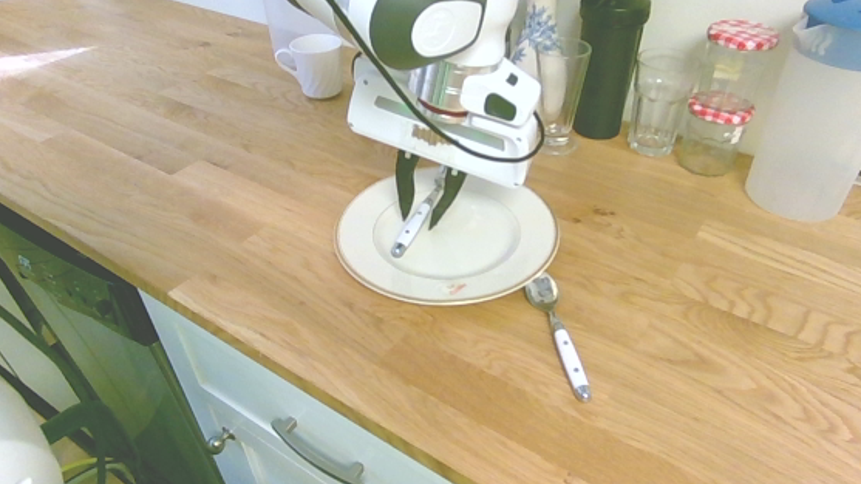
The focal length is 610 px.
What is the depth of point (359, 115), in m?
0.635
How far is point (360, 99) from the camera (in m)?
0.623
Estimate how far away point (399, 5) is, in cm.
43.7
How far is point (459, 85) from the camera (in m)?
0.553
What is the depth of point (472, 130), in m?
0.605
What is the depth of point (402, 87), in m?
0.600
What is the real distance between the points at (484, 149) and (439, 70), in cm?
9.7
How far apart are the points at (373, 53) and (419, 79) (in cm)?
10.0
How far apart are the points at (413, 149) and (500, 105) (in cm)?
11.7
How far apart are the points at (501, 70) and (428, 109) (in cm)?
7.8
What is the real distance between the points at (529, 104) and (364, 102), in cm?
17.3
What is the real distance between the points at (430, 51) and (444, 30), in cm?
1.9
